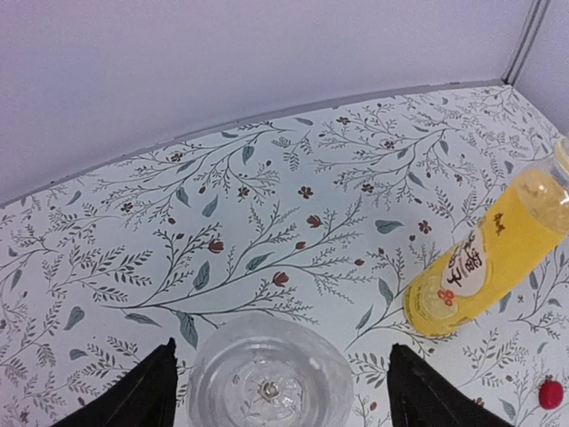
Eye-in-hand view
1. What depth would a depth sensor at the camera report for point (317,16)? (in cm) Format: JSON
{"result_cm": 34.4}
2. What depth would a depth sensor at the camera report for point (280,282)? (in cm) Format: JSON
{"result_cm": 28.2}
3. What depth would a depth sensor at the camera report for point (66,313)? (in cm) Format: JSON
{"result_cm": 25.3}
